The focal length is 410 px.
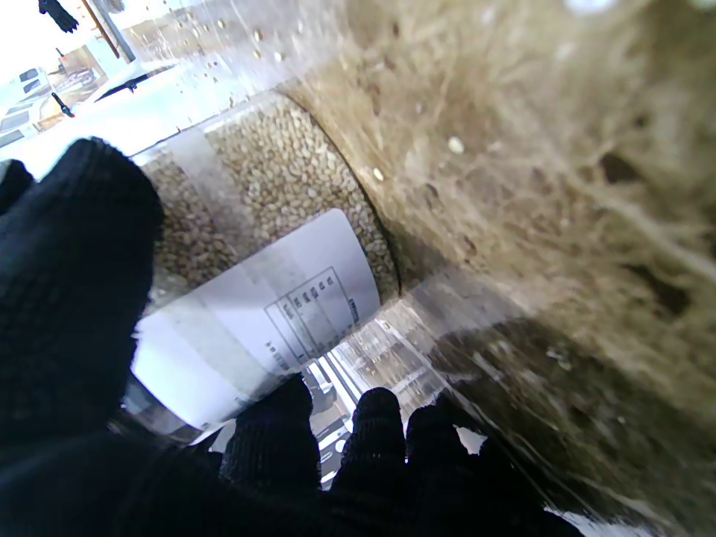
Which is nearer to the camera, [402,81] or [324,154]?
[402,81]

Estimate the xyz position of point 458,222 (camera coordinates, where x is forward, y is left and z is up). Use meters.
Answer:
(0.076, -0.018, 0.008)

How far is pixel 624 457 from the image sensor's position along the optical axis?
72mm

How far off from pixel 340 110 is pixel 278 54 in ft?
0.091

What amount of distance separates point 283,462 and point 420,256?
2.39 inches

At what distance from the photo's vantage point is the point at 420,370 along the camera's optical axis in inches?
5.91

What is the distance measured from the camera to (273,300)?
3.84 inches

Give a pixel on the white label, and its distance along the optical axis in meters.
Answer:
(270, 313), 0.098 meters

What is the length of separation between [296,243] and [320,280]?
0.011 m

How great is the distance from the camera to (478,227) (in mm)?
71

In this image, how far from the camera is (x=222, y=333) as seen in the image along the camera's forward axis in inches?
3.65

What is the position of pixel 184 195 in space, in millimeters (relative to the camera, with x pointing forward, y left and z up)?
(91, 39, 17)

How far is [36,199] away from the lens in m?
0.066

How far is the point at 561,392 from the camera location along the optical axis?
7.8 centimetres

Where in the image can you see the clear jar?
(285,187)

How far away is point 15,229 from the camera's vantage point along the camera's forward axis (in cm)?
6.3

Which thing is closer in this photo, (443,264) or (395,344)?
(443,264)

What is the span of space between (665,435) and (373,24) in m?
0.076
